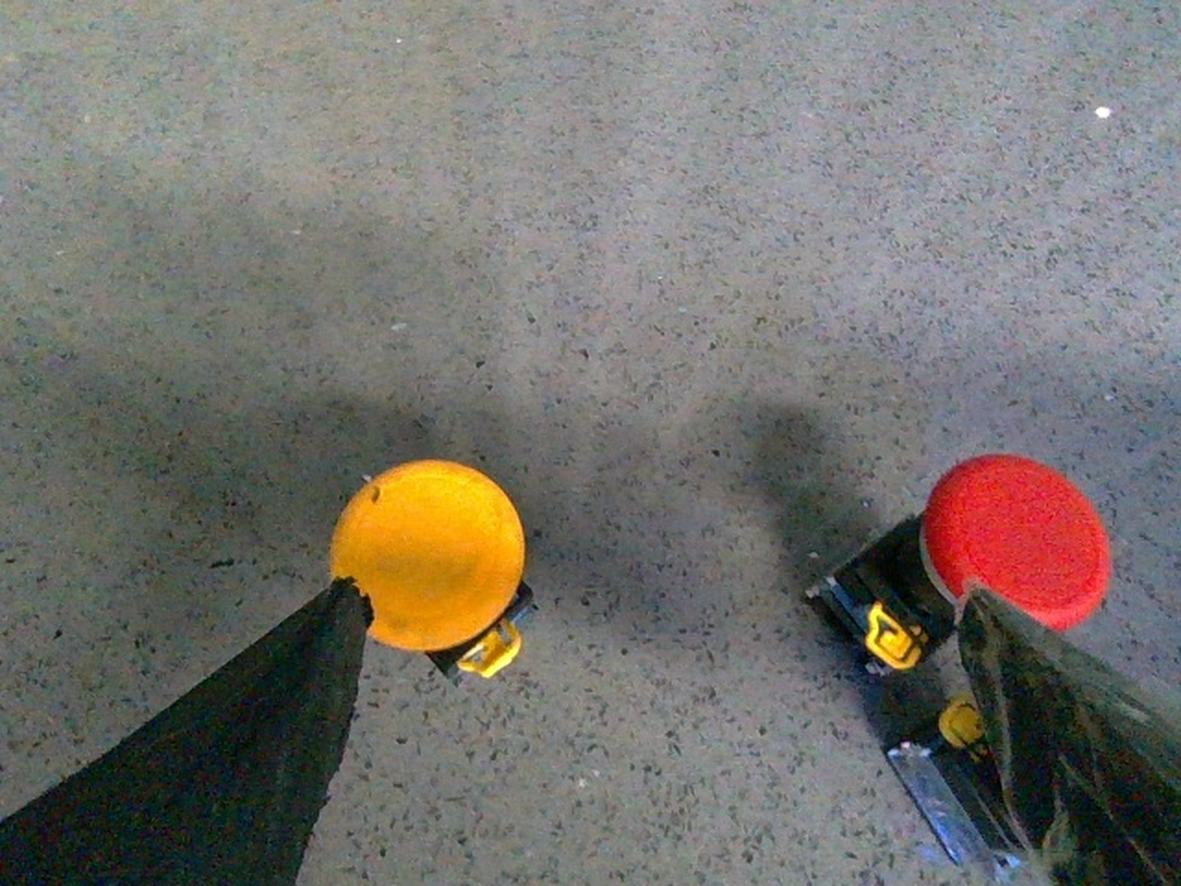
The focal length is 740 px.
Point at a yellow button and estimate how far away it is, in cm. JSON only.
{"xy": [429, 556], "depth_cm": 13.6}
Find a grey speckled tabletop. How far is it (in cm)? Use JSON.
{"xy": [609, 222], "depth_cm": 27.1}
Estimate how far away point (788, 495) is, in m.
0.227
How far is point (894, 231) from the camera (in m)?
0.277
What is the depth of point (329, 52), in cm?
30.4
